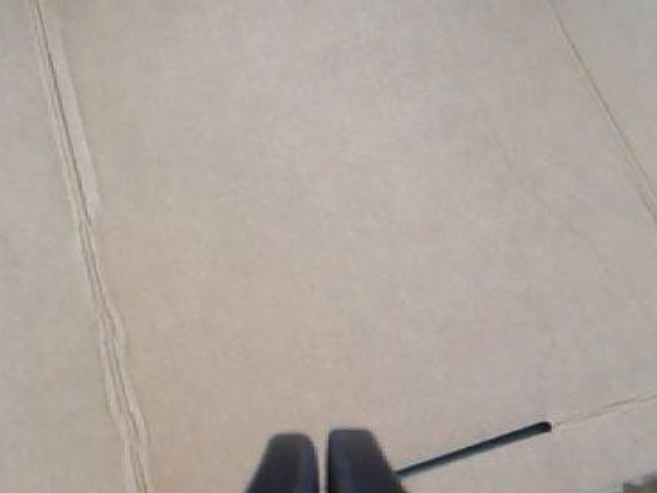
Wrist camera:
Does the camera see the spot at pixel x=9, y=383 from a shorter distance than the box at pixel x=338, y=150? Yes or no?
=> yes
